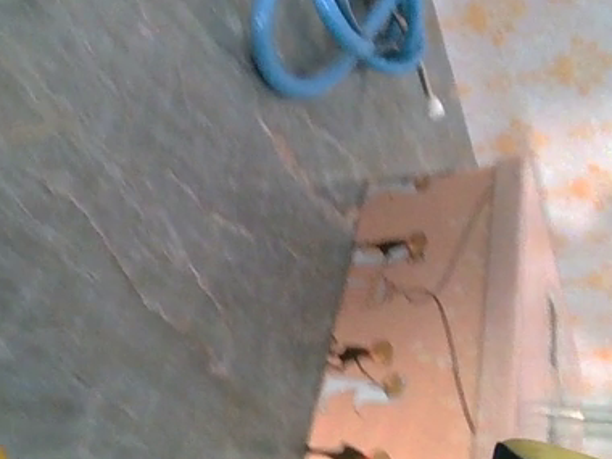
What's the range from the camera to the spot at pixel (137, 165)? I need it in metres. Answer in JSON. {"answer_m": 0.192}
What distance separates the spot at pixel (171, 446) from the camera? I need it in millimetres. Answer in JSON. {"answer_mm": 195}
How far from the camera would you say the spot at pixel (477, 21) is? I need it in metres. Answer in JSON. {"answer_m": 0.574}
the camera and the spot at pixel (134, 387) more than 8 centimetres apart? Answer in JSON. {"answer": true}
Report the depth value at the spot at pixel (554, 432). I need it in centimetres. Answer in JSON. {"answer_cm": 33.8}
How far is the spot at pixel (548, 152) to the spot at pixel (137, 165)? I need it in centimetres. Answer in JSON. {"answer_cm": 54.8}
